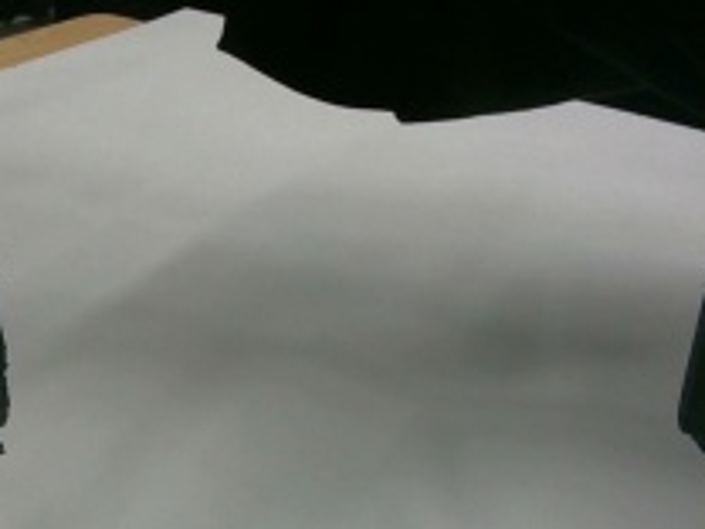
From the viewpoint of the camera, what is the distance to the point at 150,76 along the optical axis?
1.597 ft

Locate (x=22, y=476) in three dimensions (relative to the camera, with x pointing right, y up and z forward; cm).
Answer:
(-9.5, -6.1, 20.3)

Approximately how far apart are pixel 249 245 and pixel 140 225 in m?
0.05

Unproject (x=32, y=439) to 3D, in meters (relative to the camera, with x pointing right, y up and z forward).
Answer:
(-0.098, -0.053, 0.215)

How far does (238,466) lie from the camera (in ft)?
0.72

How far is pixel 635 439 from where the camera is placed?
25.7cm

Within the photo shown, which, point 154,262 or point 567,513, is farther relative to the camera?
point 154,262

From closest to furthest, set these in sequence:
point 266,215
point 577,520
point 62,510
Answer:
1. point 62,510
2. point 577,520
3. point 266,215

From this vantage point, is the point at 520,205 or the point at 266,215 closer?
the point at 266,215

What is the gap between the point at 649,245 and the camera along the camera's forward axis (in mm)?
374

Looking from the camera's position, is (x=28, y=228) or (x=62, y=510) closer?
(x=62, y=510)

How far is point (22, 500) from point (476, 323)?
17.9cm

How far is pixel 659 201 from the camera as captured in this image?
418 millimetres

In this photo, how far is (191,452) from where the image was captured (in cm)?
22.1

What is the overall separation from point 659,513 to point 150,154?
0.940ft

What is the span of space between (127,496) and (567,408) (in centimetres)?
15.2

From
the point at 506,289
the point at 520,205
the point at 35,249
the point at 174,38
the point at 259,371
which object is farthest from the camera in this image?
the point at 174,38

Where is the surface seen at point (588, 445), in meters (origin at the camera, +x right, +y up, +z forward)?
(0.076, -0.059, 0.250)

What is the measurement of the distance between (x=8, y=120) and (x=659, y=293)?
349 mm

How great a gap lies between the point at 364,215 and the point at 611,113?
257 millimetres

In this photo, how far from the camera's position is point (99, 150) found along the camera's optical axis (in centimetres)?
38.4

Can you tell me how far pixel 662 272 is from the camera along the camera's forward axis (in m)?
0.35

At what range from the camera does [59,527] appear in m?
0.19
